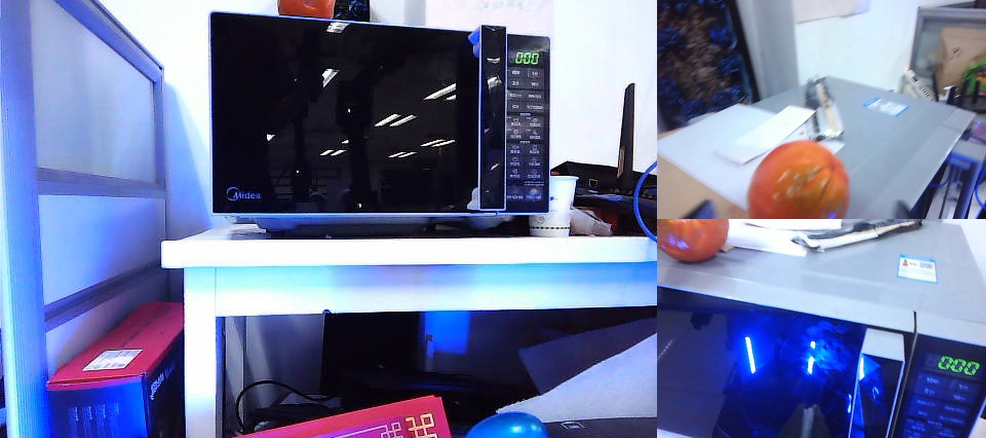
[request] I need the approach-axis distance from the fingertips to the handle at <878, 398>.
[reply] 12.7 cm forward.
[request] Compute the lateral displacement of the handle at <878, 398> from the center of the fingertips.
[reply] 4.2 cm right, approximately.
